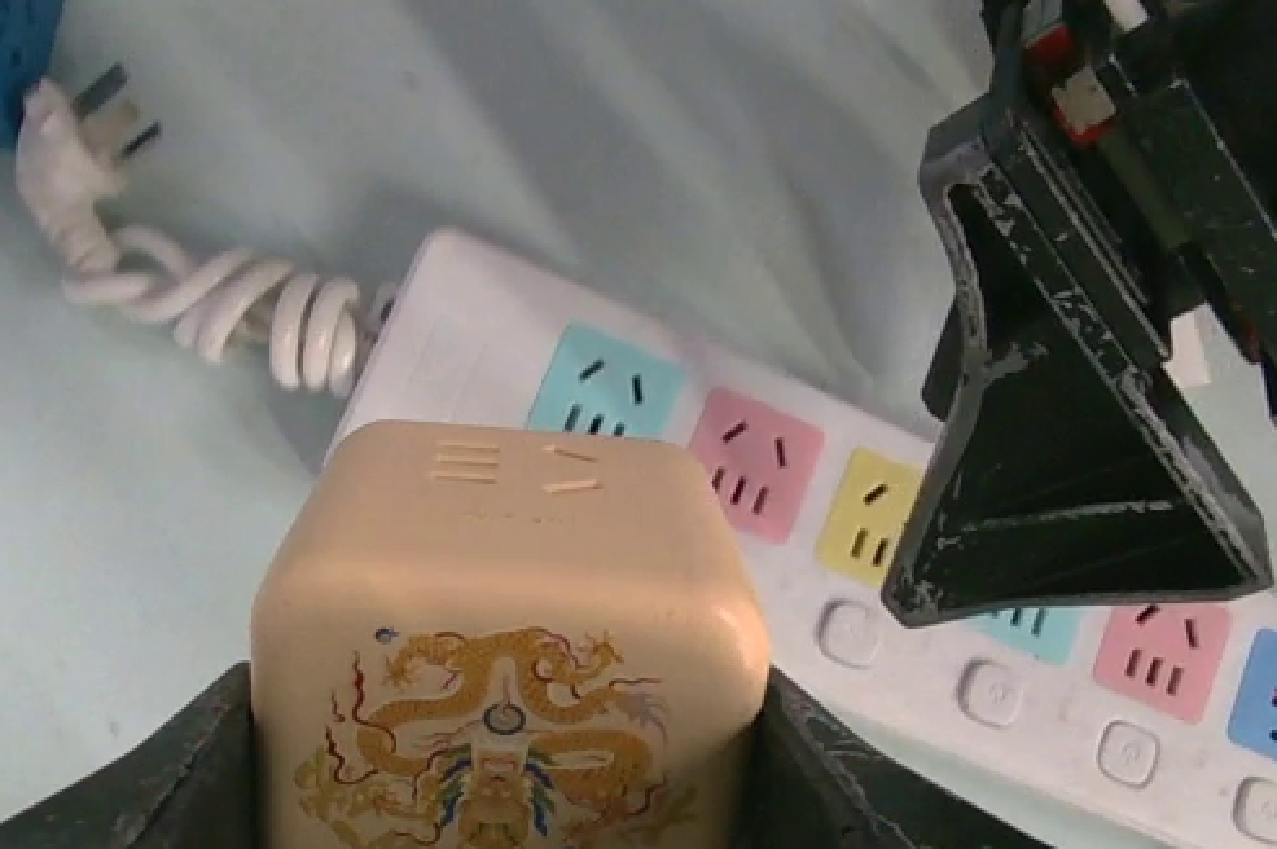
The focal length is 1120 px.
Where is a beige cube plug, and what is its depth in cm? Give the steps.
Position in the image: (508, 622)
Opposite edges: (252, 690), (751, 724)
Size in pixels = sqrt((751 - 252)^2 + (724 - 690)^2) = 500 px
Actual size: about 5.4 cm
Distance = focal length * actual size / size in pixels = 1120 * 5.4 / 500 = 12.1 cm
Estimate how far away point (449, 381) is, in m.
0.29
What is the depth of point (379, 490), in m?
0.14
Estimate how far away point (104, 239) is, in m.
0.31
